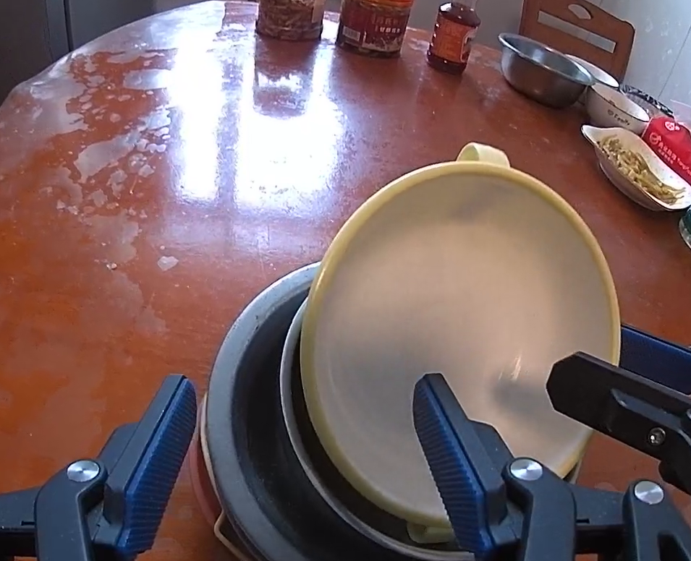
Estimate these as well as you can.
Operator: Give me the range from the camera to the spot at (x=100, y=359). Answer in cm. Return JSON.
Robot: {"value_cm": 21.3}
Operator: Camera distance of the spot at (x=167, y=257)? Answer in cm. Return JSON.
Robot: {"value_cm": 26.9}
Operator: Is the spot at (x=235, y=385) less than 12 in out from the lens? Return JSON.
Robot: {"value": true}
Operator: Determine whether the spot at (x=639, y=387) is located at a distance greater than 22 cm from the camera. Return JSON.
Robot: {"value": false}
